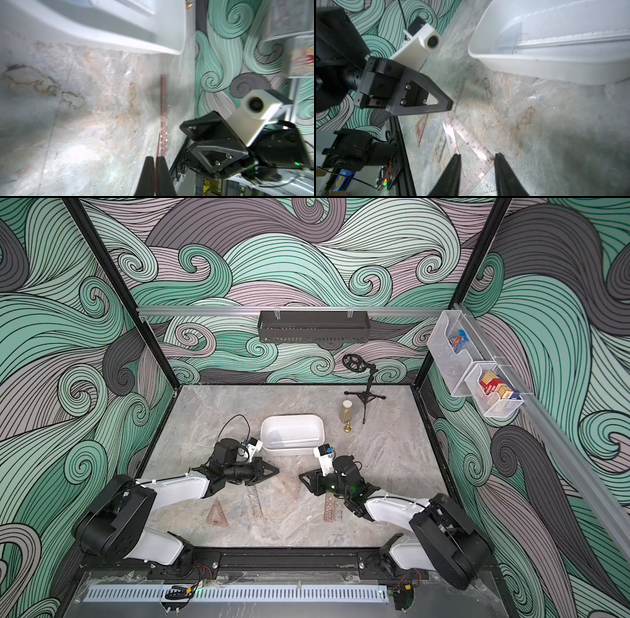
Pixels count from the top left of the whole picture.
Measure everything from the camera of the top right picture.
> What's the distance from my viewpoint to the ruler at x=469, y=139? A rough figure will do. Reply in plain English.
The image puts the ruler at x=469, y=139 at a depth of 8 inches.
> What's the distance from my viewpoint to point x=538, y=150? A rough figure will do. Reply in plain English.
The image puts point x=538, y=150 at a depth of 6 inches.
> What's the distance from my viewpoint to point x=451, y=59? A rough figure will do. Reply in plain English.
The image puts point x=451, y=59 at a depth of 15 inches.
